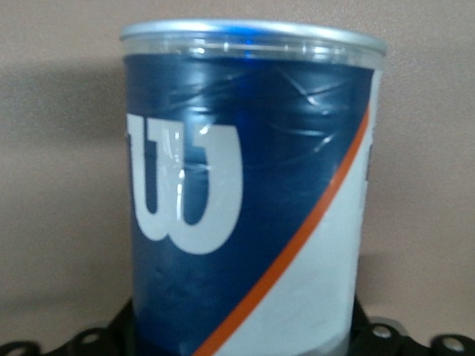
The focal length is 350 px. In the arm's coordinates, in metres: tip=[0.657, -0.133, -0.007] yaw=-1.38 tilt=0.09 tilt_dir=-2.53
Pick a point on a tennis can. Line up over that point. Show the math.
Tennis can: pixel (252, 112)
Spot straight below the gripper: (246, 290)
Error right in the picture: about 0.005 m
Error up in the picture: about 0.087 m
Picture right, in the arm's axes = (cos(yaw), sin(yaw)) = (cos(-1.38), sin(-1.38)) = (0.190, -0.982)
Picture up, in the arm's axes = (-sin(yaw), cos(yaw)) = (0.982, 0.190)
Move = error right * picture right + error up * picture up = 0.005 * (0.190, -0.982) + 0.087 * (0.982, 0.190) = (0.086, 0.012) m
New position = tip + move = (0.657, -0.133) + (0.086, 0.012) = (0.743, -0.121) m
Distance to move = sqrt(0.086^2 + 0.012^2) = 0.087 m
Lined up already (within 0.02 m)? 0.087 >= 0.02, so no
